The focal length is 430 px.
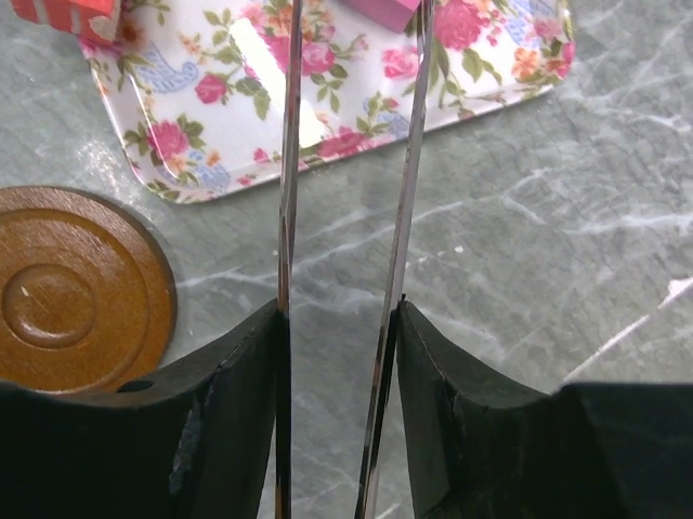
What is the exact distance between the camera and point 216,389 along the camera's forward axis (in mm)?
78

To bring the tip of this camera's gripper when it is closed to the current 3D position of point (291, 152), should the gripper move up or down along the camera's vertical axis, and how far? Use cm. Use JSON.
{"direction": "up", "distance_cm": 6.8}

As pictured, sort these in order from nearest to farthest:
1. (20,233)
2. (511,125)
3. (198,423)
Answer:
(198,423)
(20,233)
(511,125)

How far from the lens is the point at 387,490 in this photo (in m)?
0.238

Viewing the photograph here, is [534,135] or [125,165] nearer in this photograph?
[125,165]

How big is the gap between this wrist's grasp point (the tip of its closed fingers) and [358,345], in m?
0.081

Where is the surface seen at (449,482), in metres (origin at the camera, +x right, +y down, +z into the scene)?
(0.015, 0.035, 0.065)

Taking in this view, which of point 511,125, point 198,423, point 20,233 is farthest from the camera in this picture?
point 511,125

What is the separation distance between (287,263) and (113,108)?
0.333 ft

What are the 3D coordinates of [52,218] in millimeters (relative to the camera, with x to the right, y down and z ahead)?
(-134, -17, 188)

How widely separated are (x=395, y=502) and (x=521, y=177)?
19.3 centimetres

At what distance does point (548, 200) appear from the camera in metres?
0.227

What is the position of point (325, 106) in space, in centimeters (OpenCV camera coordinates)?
(-1.4, -7.2, 20.3)

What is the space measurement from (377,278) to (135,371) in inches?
4.95

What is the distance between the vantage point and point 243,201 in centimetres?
20.7

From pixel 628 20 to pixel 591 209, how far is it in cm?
9.9

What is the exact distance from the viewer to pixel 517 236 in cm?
22.8

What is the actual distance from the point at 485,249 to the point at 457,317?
0.039 meters

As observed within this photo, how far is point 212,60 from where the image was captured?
0.194m

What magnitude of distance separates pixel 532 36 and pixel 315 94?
0.113 metres

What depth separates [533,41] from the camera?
8.31 inches

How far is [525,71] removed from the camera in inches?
8.38

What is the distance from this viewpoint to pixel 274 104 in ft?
0.655

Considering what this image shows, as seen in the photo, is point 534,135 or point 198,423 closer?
point 198,423

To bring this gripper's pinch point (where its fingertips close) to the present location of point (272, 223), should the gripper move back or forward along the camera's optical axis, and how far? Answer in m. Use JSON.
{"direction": "forward", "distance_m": 0.061}

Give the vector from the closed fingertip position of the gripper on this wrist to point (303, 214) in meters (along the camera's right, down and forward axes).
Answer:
(-0.020, -0.039, 0.063)

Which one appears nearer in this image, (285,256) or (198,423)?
(198,423)
